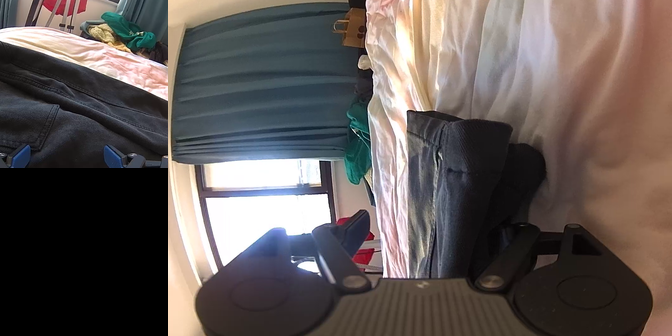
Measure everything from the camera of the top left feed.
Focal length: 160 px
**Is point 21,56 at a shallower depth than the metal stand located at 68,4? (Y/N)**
Y

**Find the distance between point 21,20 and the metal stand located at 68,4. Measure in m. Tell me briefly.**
The distance from point 21,20 to the metal stand located at 68,4 is 0.709 m.

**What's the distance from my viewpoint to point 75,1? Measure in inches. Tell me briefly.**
Measured from the camera, point 75,1 is 42.2 in away.

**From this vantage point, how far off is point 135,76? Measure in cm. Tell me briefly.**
From the lens, point 135,76 is about 55.5 cm away.

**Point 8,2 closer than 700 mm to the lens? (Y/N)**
N

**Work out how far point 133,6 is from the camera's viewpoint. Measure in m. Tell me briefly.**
The estimated depth of point 133,6 from the camera is 1.564 m.

